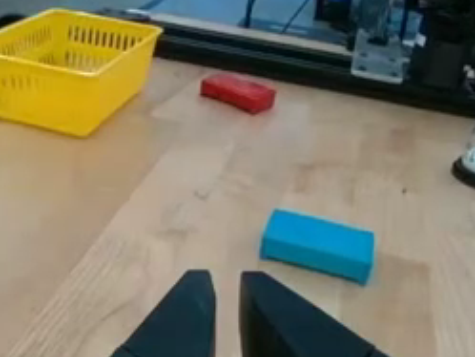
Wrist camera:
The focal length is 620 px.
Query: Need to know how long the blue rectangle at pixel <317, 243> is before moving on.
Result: 6.2 cm.
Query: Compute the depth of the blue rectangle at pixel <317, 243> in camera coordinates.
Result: 34.9 cm.
